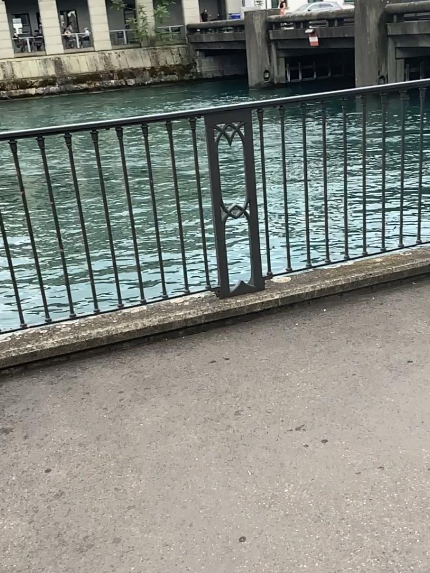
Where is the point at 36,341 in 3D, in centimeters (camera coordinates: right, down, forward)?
(-91, 28, 387)

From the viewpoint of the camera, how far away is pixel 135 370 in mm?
3660

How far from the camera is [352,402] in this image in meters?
3.16

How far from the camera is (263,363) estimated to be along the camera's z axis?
11.8 ft

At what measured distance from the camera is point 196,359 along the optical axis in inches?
146

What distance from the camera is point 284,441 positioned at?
9.54ft

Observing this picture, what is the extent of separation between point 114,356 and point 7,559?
5.08 ft

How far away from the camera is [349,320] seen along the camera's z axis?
158 inches

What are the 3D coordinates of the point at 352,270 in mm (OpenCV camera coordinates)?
(833, -94, 4565)

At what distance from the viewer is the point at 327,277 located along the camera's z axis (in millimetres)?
4522

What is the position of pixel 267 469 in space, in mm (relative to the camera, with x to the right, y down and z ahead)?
(190, 669, 2729)

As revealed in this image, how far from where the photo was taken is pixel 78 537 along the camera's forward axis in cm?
246

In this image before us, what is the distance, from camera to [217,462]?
111 inches
